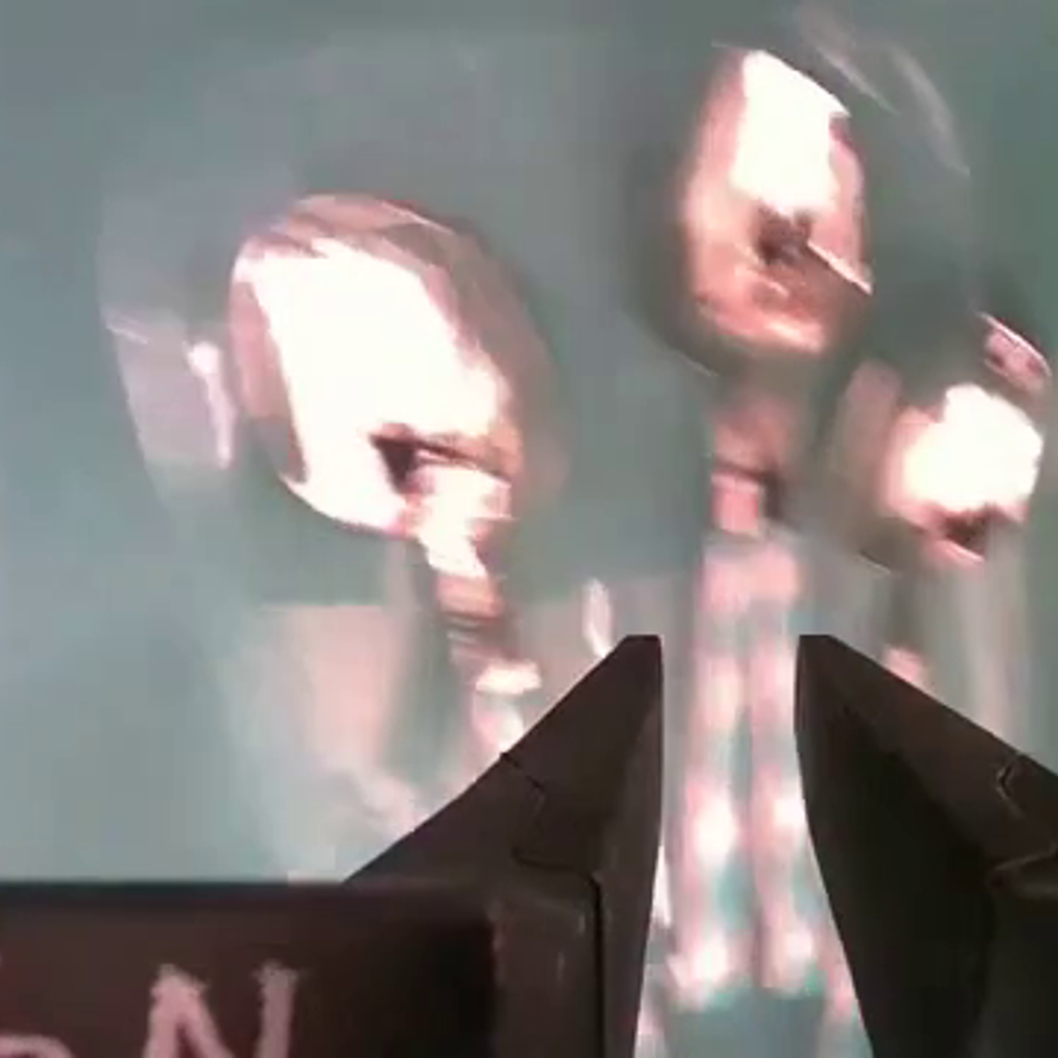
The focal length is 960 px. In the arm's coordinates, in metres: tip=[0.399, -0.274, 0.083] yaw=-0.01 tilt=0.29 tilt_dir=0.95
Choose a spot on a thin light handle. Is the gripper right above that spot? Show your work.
Thin light handle: at (739, 780)
Spot straight below the gripper: (650, 574)
Gap right in the picture ≈ 0.017 m
Gap up in the picture ≈ -0.043 m
Picture right, in the arm's axes = (cos(yaw), sin(yaw)) = (cos(-0.01), sin(-0.01)) = (1.000, -0.010)
Picture up, in the arm's axes = (-sin(yaw), cos(yaw)) = (0.010, 1.000)
Move = gap right * picture right + gap up * picture up = 0.017 * (1.000, -0.010) + (-0.043) * (0.010, 1.000) = (0.017, -0.043) m
New position = tip + move = (0.399, -0.274) + (0.017, -0.043) = (0.416, -0.317) m
Distance to move = sqrt(0.017^2 + (-0.043)^2) = 0.046 m
Lined up (within 0.02 m)? 0.046 >= 0.02, so no
